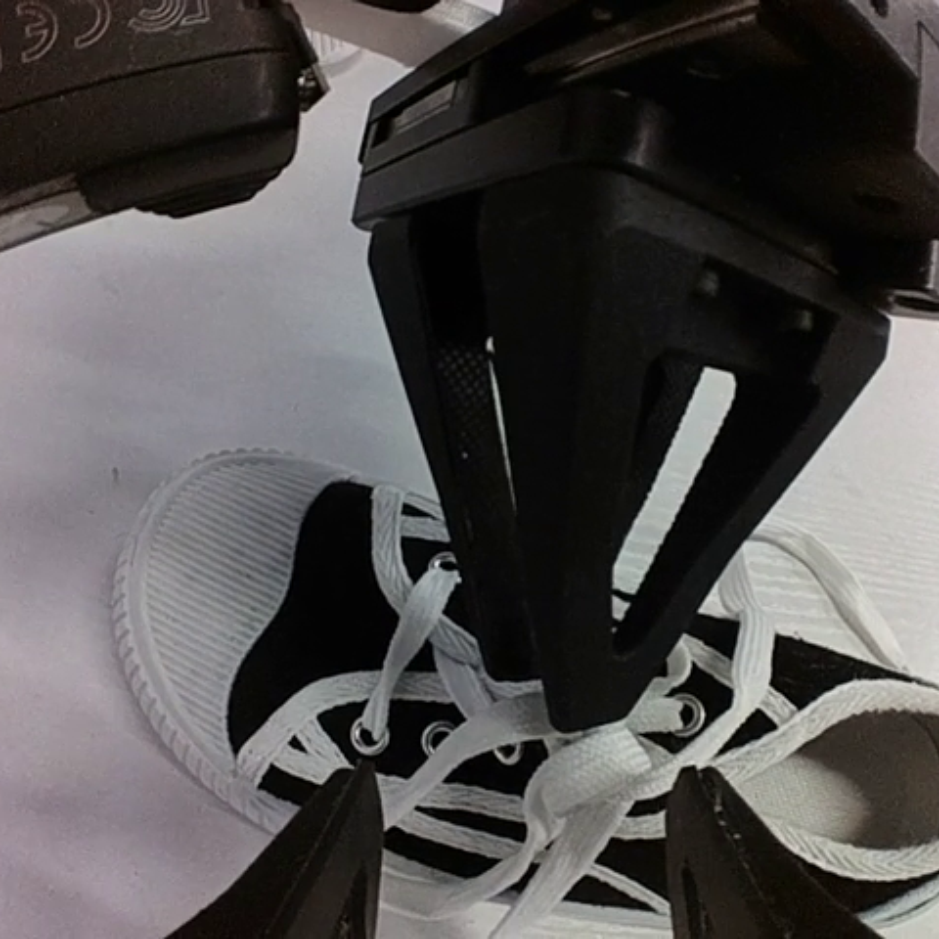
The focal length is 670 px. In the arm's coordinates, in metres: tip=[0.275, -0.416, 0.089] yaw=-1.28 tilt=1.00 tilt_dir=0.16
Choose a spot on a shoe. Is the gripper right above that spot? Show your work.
Shoe: pixel (296, 646)
Where the gripper would land: (526, 797)
Offset right in the picture ≈ -0.045 m
Offset up in the picture ≈ 0.031 m
Picture right, in the arm's axes = (cos(yaw), sin(yaw)) = (cos(-1.28), sin(-1.28)) = (0.287, -0.958)
Picture up, in the arm's axes = (-sin(yaw), cos(yaw)) = (0.958, 0.287)
Move = offset right × picture right + offset up × picture up = -0.045 × (0.287, -0.958) + 0.031 × (0.958, 0.287) = (0.017, 0.052) m
Goal = tip + move = (0.275, -0.416) + (0.017, 0.052) = (0.292, -0.364) m
Length of the move = √(0.017² + 0.052²) = 0.055 m
Lined up (within 0.02 m)? 0.055 ≥ 0.02, so no
